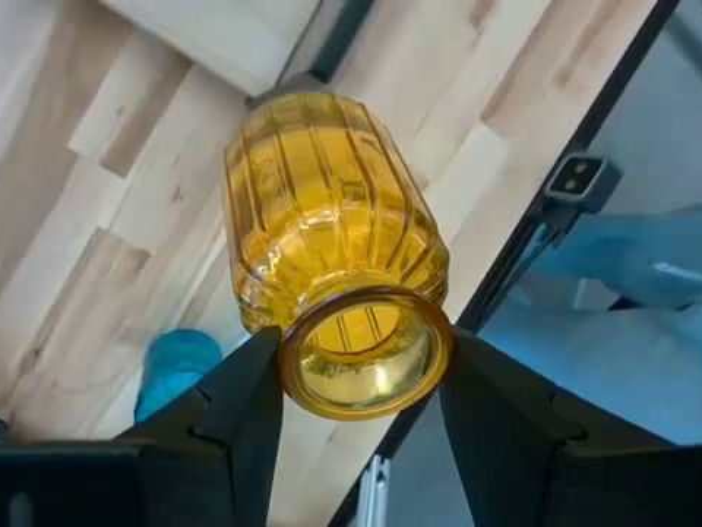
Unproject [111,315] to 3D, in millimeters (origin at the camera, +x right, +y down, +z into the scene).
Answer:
(-187, 40, 357)

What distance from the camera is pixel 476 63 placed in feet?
1.357

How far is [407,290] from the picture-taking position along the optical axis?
9.5 cm

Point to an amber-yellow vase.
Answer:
[335, 220]

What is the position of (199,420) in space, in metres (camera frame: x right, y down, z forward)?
(-0.020, 0.021, 0.062)

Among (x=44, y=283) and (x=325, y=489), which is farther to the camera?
(x=325, y=489)

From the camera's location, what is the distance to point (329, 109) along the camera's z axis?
0.149m

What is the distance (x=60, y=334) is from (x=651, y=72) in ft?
6.099

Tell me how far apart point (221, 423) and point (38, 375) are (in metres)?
0.370

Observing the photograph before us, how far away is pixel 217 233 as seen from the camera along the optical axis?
0.371m

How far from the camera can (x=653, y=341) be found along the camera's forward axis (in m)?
0.647

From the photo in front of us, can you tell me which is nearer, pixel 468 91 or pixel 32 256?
pixel 32 256

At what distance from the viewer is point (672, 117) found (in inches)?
65.67

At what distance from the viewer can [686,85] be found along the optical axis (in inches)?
65.29

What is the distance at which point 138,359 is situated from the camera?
1.218 ft

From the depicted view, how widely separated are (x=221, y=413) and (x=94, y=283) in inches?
13.18

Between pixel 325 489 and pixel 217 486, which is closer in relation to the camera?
pixel 217 486

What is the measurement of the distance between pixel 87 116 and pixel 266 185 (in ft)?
0.904
